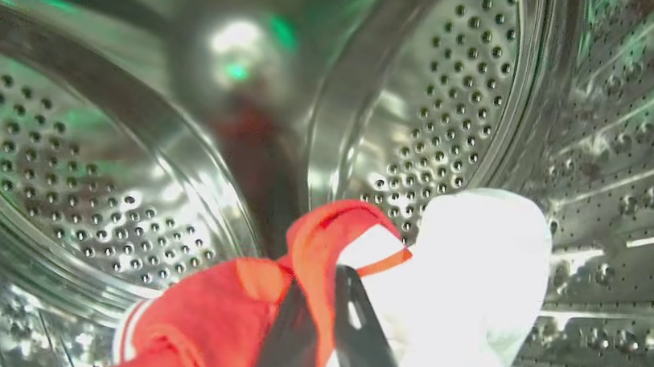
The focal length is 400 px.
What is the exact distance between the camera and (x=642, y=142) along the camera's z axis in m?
0.25

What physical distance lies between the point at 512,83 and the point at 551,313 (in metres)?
0.19

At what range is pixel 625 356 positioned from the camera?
0.21 m

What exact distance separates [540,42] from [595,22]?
41 millimetres

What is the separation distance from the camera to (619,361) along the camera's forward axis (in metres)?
0.21

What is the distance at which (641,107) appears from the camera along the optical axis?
10.01 inches

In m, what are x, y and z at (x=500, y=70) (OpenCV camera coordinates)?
(0.147, -0.096, 0.336)

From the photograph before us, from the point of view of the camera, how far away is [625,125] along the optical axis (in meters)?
0.27

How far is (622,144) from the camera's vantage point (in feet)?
0.88

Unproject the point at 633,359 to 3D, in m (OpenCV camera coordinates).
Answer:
(0.174, 0.100, 0.209)

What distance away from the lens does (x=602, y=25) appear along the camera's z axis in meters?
0.28

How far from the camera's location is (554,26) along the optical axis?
311 mm

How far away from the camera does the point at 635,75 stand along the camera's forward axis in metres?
0.26

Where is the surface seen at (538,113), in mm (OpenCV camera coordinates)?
(181, -60, 337)

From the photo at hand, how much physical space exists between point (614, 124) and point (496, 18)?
0.408 feet
